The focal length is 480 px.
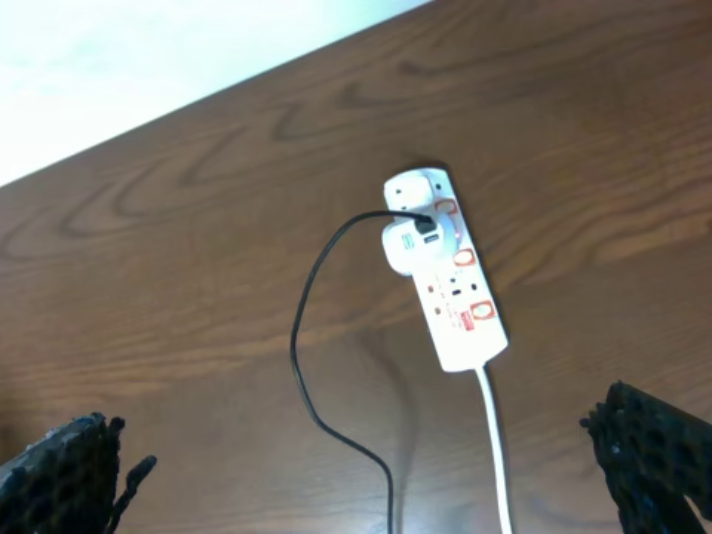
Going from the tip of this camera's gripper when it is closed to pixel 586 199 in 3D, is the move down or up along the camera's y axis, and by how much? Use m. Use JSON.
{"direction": "up", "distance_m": 0.101}

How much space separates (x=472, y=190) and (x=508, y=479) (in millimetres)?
284

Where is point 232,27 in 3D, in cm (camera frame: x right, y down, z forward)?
(-14.1, -27.2, 53.9)

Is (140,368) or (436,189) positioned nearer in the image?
(436,189)

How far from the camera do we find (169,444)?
0.540 m

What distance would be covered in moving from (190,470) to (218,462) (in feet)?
0.119

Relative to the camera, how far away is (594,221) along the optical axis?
47.5cm

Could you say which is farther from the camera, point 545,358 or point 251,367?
point 251,367

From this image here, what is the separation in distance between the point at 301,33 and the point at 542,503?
564 mm

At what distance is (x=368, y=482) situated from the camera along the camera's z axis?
478 millimetres

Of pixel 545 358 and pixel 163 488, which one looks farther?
pixel 163 488

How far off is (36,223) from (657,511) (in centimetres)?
77.5

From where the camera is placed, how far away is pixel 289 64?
1.978 feet

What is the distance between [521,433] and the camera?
0.452 meters

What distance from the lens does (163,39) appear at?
0.528 meters

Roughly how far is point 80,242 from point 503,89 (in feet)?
1.850

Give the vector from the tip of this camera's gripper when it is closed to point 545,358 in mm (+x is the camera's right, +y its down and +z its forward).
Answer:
(182, 52, 366)

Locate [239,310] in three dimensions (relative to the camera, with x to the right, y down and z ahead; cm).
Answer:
(-13.4, 5.0, 55.2)

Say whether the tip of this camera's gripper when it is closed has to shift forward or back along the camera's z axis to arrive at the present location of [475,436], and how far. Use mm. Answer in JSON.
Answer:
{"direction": "forward", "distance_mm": 366}

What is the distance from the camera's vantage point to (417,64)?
557 mm

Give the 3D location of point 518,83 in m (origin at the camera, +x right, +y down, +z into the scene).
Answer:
(0.175, -0.197, 0.521)

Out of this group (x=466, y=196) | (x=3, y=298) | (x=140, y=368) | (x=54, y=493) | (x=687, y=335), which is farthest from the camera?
(x=3, y=298)

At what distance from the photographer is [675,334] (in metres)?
0.437

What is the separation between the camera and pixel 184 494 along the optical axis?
0.523 metres

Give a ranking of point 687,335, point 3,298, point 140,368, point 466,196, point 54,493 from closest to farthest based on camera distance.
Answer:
point 54,493, point 687,335, point 466,196, point 140,368, point 3,298

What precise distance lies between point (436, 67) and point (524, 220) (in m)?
0.205

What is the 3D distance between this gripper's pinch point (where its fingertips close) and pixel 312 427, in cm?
43.1
